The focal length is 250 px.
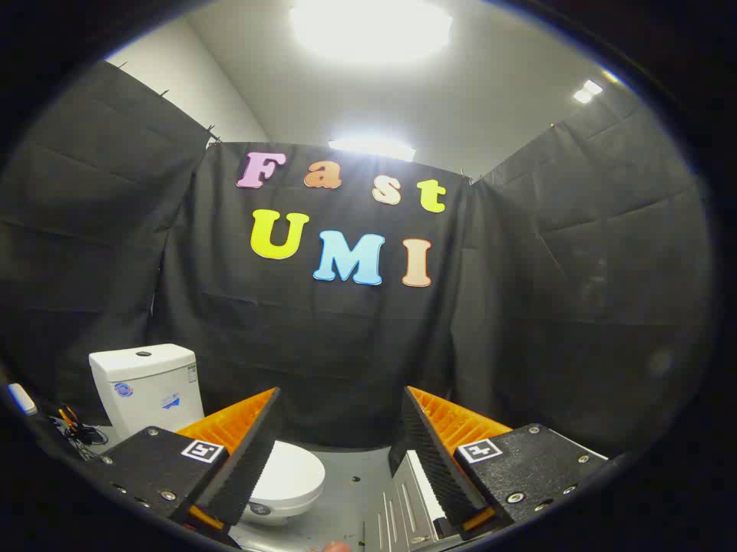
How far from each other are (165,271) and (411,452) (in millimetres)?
1434

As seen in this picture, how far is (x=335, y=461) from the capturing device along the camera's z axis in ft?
3.091

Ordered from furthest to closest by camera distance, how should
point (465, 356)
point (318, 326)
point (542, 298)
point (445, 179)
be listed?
point (445, 179) > point (318, 326) > point (465, 356) > point (542, 298)

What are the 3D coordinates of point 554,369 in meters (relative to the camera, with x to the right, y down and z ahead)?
(0.613, 0.332, 0.592)

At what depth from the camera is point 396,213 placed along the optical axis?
1.413 m

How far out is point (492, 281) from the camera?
1.086m

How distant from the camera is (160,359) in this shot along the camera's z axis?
47.0cm

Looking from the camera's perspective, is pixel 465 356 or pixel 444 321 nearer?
pixel 465 356

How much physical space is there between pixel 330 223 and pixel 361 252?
253 mm

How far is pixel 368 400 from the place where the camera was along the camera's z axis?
1.172 meters

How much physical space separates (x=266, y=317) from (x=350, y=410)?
717 millimetres

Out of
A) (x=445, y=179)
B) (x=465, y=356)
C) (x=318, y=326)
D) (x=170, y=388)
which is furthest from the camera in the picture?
(x=445, y=179)

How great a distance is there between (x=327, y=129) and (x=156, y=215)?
240.2 centimetres

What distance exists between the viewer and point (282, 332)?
3.847 feet

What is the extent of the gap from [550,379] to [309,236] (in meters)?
1.317

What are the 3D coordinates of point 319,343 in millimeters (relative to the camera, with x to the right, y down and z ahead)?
(-240, 387, 1192)

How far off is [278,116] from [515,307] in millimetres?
3178

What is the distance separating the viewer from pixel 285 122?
2398 millimetres

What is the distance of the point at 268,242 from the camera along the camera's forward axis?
126.0 centimetres

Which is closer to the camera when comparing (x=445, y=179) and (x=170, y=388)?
(x=170, y=388)

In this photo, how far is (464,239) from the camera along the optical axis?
4.501 ft

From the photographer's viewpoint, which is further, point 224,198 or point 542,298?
point 224,198

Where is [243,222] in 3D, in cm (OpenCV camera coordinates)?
(-68.6, -34.9, 124.9)
